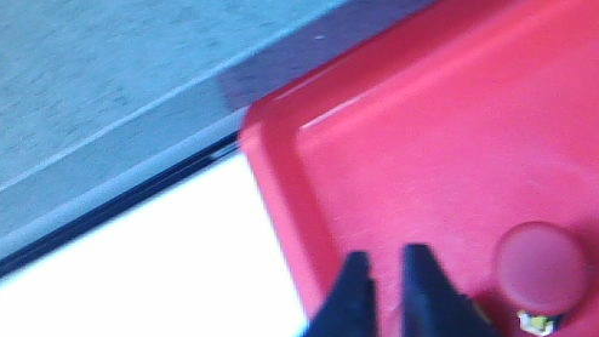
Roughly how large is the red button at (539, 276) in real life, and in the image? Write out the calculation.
True size: about 3.5 cm
Opposite edges: (526, 310), (558, 229)
Size in the image = sqrt((558 - 526)^2 + (310 - 229)^2) = 87 px
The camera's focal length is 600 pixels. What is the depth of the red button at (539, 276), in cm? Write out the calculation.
Distance = focal length * true size / size in the image = 600 * 3.5 / 87 = 24.1 cm
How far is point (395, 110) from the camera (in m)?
0.368
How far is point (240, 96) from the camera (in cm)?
32.4
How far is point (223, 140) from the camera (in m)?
0.394
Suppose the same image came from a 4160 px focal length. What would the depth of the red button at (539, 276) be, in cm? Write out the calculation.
Distance = focal length * true size / size in the image = 4160 * 3.5 / 87 = 167.4 cm
